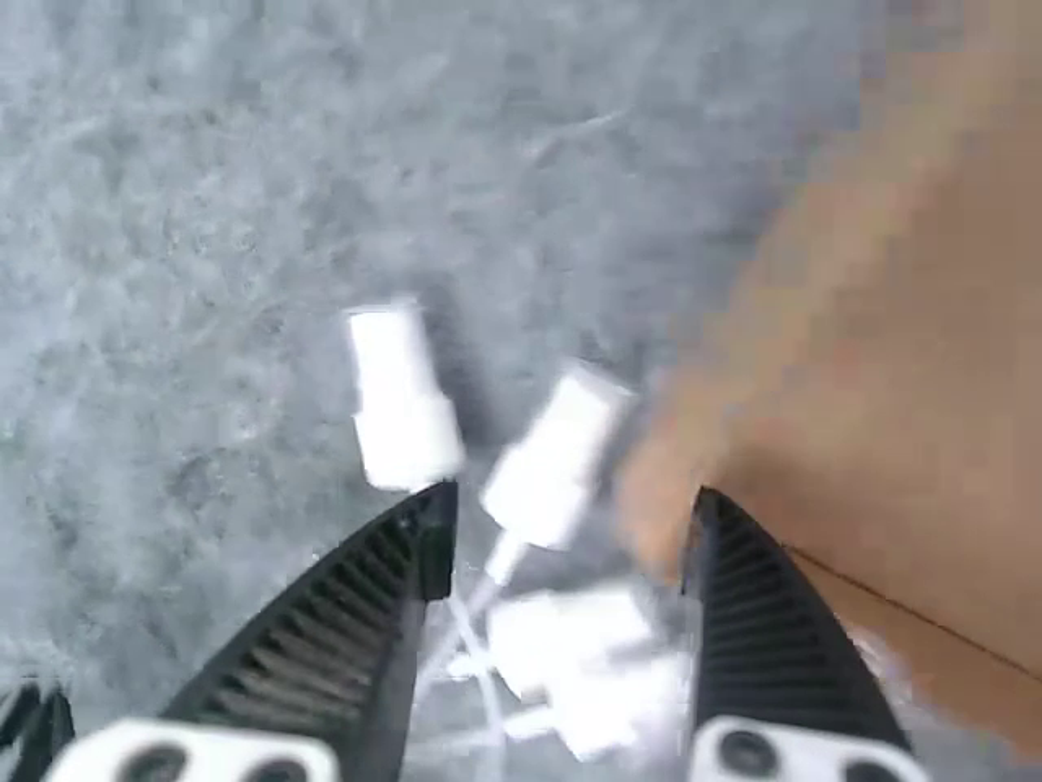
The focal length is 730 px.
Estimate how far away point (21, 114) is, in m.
0.17
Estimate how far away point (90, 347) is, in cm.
18.8
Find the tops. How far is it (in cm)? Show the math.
Location: (551, 465)
Endpoints: (517, 536), (600, 370)
Size in pixels = sqrt((600 - 517)^2 + (536 - 370)^2) = 186 px
Physical size ≈ 4.8 cm
Distance from the camera = focal length * physical size / size in pixels = 730 * 4.8 / 186 = 18.8 cm
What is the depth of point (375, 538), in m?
0.12
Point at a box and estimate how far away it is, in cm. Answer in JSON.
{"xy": [880, 359], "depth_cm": 18.6}
